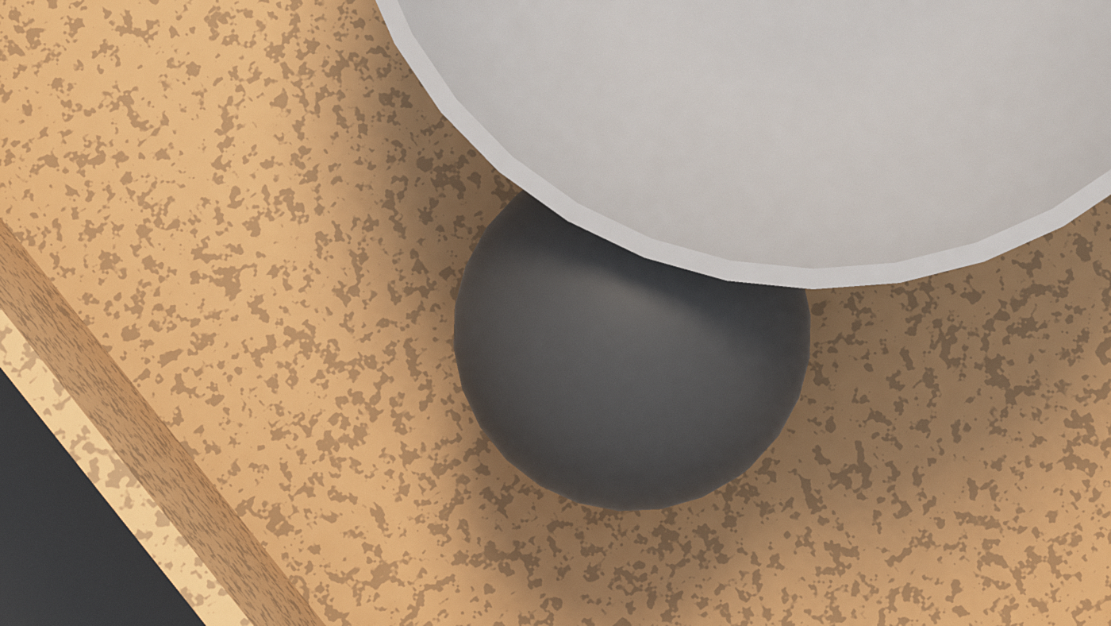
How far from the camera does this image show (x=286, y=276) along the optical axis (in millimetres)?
449

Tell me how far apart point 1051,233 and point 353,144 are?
0.394 feet

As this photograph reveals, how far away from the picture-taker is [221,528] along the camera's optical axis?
0.417 meters

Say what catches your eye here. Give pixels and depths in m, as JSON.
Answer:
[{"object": "ball", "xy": [620, 363], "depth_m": 0.392}]

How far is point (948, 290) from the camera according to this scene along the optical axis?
44.9cm

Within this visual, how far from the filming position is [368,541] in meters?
0.447

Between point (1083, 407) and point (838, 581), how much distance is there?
51mm

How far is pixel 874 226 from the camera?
1.294 feet

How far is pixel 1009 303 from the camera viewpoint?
0.449 metres

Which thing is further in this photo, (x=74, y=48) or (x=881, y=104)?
(x=74, y=48)

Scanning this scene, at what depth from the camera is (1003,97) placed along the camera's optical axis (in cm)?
40.6

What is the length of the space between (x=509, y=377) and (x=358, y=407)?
55mm

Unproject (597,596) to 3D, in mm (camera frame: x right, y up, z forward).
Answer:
(7, -48, 446)

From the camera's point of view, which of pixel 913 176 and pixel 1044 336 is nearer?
pixel 913 176

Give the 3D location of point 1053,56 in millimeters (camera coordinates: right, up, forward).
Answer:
(77, 39, 406)

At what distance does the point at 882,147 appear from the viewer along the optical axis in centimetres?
40.6

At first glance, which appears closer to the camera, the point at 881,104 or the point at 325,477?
the point at 881,104

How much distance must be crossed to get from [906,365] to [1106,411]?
3.5cm
